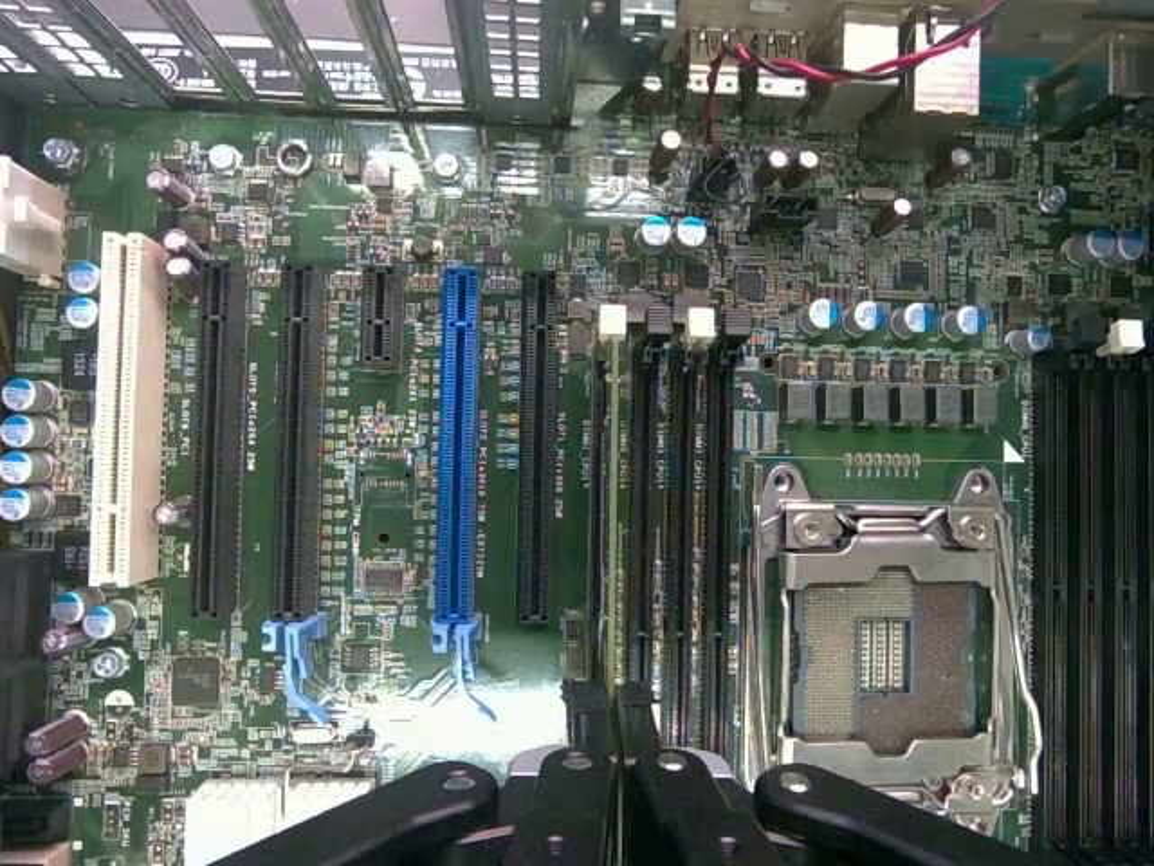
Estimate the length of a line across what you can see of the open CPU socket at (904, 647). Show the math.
Actual span ≈ 7.4 cm
Opposite edges: (760, 644), (1022, 651)
Apparent span = √((1022 − 760)² + (651 − 644)²) = 262 px
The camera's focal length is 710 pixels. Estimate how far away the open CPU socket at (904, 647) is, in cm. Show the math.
Depth = focal length × actual span ÷ apparent span = 710 × 7.4 ÷ 262 = 20.1 cm
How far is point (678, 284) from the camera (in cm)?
19.7
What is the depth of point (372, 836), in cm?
7.9
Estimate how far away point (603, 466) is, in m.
0.193
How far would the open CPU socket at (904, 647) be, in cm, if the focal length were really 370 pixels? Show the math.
Depth = focal length × actual span ÷ apparent span = 370 × 7.4 ÷ 262 = 10.5 cm
